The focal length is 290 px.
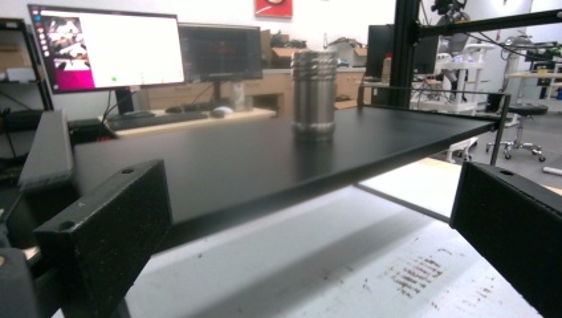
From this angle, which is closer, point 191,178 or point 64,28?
point 191,178

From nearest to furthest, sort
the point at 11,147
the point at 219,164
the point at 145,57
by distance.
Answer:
1. the point at 219,164
2. the point at 145,57
3. the point at 11,147

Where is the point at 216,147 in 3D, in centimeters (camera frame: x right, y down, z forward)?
(-5.6, -1.0, 25.1)

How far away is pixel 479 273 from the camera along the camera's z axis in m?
0.307

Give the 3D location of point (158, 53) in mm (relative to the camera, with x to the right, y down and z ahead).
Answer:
(-643, -554, 1495)

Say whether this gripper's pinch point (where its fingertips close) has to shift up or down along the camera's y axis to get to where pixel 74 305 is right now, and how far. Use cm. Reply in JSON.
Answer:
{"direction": "down", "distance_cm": 2.2}

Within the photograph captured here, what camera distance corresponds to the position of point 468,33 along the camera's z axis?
115.3 centimetres

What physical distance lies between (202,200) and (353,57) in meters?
3.827

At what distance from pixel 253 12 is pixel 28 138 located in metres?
2.383

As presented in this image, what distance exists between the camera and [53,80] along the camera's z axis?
127.4 cm

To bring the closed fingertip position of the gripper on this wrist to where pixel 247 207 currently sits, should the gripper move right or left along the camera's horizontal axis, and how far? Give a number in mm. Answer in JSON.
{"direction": "left", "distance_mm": 27}

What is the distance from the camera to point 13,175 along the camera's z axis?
2.057 m

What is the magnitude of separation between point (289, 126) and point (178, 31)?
1.470 metres

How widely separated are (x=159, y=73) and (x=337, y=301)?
154.7cm

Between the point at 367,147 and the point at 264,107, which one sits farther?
the point at 264,107

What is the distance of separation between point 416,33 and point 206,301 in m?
1.451

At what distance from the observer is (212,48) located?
168.4 centimetres

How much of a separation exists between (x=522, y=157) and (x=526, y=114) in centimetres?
41.3

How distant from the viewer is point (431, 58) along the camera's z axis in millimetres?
2199

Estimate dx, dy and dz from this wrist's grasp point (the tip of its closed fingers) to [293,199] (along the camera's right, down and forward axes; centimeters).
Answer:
(-0.3, 1.6, 5.4)

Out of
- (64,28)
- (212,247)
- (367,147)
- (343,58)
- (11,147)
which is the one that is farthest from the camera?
(343,58)

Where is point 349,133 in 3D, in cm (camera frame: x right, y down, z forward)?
(7.0, -2.8, 29.9)

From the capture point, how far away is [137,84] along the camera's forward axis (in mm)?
1471

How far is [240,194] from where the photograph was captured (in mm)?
158

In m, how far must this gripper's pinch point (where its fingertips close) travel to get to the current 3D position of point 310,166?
0.087

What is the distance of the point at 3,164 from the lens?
2223 millimetres
